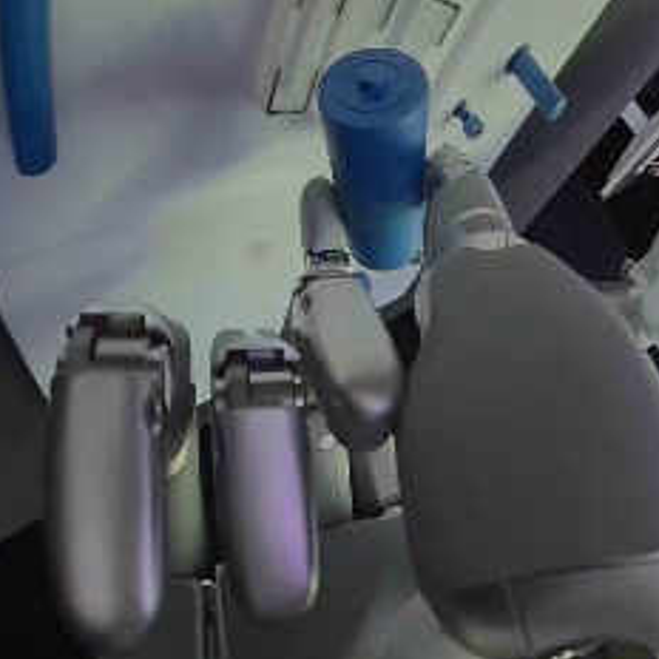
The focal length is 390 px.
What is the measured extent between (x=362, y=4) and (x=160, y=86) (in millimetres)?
74

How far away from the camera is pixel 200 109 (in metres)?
0.13

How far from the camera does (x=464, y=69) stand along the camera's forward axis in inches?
7.43

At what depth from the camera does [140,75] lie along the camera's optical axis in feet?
0.36

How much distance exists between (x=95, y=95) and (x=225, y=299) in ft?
0.49

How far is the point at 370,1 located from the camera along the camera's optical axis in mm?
115

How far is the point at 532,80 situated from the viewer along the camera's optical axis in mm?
190

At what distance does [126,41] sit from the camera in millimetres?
98

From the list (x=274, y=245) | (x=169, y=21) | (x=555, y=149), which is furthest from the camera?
(x=555, y=149)

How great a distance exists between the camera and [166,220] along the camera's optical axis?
165 millimetres

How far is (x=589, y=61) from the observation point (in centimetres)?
27.7

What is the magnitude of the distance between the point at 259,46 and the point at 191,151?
4.4cm

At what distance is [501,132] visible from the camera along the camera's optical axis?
0.938 feet

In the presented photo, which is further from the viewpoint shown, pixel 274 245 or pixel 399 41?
pixel 274 245

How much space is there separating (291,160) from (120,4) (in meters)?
0.10

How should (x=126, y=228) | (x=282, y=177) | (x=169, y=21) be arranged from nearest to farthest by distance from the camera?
1. (x=169, y=21)
2. (x=126, y=228)
3. (x=282, y=177)

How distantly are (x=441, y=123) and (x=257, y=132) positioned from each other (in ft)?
0.40

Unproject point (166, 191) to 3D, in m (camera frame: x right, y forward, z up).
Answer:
(-0.071, 0.153, 0.045)

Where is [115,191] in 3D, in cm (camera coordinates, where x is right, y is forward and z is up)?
(-8.6, 13.7, 4.1)

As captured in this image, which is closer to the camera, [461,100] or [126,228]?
[126,228]

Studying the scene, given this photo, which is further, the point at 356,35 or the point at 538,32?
the point at 538,32

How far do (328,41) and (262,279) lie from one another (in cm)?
15.0

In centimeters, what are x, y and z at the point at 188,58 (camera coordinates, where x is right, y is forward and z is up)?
(-5.1, 11.4, 7.1)
